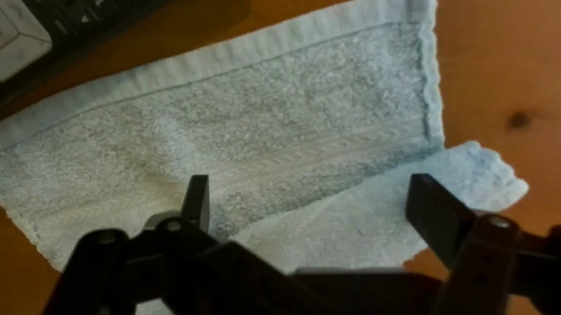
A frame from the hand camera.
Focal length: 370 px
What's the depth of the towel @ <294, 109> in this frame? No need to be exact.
176 millimetres

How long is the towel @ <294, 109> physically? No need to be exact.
234 millimetres

